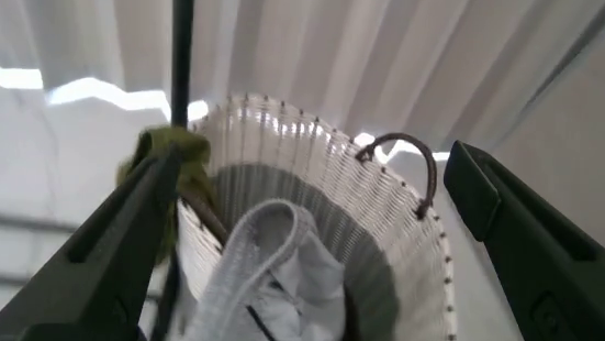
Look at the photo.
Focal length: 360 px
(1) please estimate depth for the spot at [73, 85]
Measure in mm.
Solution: I'd estimate 1170 mm.
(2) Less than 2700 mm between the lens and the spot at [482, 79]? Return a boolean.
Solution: True
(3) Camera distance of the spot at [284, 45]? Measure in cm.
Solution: Its depth is about 111.1 cm.
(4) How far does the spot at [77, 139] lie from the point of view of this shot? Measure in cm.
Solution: 103.9 cm or so.
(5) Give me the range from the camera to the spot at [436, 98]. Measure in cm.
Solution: Around 124.2 cm.
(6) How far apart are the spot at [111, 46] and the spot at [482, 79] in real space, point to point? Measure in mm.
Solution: Close to 1226 mm.
